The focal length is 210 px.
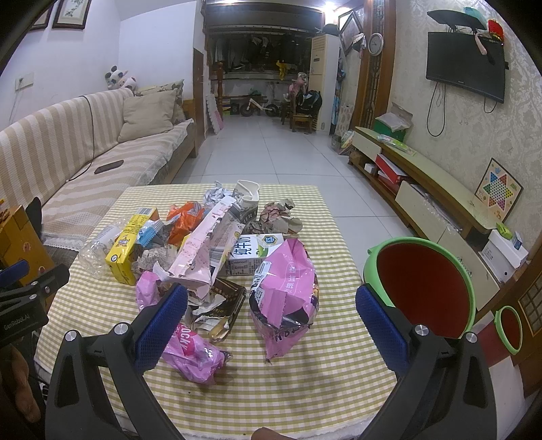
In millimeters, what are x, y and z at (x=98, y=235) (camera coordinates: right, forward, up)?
(-290, 259, -12)

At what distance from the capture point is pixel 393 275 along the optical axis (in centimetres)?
38.3

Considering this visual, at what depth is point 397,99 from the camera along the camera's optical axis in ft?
4.85

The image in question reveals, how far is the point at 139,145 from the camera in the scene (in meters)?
1.03

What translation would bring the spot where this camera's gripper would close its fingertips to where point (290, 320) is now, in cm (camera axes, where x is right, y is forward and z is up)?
(1.5, 3.7, -4.3)

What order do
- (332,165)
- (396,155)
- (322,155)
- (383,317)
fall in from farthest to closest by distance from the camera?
(322,155)
(332,165)
(396,155)
(383,317)

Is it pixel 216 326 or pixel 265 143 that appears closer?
pixel 216 326

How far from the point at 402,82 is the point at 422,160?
0.92 meters

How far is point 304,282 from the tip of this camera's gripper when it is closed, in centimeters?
8.3

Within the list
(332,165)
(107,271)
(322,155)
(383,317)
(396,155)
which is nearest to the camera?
(383,317)

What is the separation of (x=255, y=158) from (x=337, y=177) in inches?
30.92

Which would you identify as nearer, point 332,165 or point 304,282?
point 304,282

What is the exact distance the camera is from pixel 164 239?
29.5 cm

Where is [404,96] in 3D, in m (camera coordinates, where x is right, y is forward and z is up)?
(1.258, 1.370, 1.234)

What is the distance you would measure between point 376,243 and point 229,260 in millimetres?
1012

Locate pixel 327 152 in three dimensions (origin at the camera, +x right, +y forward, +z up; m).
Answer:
(0.647, 2.246, 0.876)

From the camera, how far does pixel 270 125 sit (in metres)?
3.25

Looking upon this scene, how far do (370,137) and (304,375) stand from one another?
1.81 metres

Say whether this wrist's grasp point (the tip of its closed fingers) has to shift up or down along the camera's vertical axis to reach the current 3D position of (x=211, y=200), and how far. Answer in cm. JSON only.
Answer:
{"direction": "up", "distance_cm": 8.9}

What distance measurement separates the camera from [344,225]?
1170 millimetres

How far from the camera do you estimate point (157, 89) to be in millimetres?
1289

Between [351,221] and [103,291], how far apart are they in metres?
1.24

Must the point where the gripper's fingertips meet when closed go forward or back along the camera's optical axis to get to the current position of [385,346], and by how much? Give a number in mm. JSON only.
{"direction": "back", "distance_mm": 62}

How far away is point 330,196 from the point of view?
142.6 centimetres

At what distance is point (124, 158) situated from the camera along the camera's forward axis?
2.819 feet

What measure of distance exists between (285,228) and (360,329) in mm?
192

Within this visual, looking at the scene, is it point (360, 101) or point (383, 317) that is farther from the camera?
point (360, 101)
